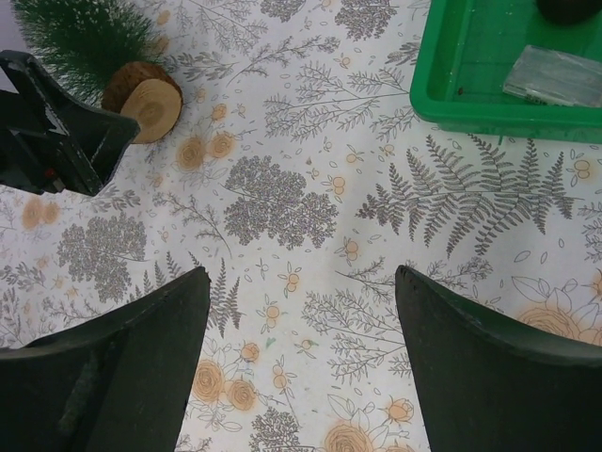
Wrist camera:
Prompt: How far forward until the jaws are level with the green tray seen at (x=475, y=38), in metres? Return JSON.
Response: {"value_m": 0.234}

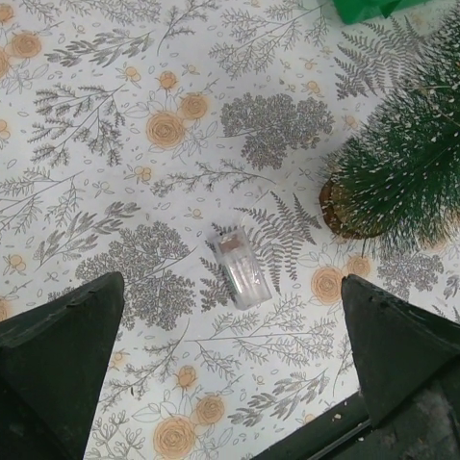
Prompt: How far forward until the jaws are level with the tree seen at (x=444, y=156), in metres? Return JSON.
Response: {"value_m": 0.094}

